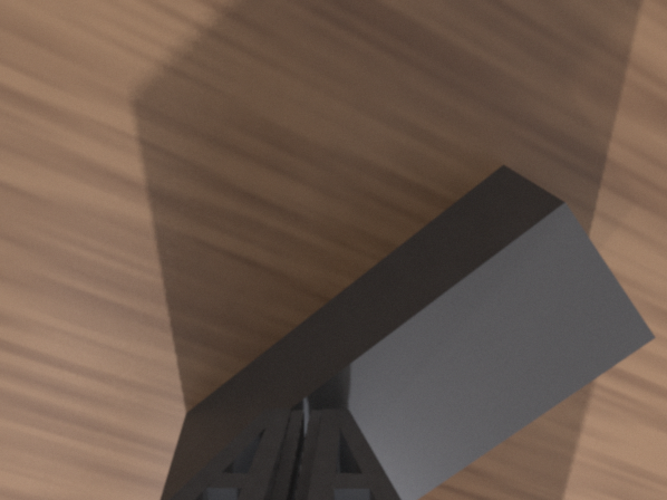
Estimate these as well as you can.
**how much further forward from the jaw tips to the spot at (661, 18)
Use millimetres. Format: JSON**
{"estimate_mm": 30}

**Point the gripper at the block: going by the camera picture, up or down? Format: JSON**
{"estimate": "up"}

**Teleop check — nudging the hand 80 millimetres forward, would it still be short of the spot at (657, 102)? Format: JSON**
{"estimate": false}

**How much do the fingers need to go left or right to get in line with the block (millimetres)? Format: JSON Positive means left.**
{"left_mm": -25}

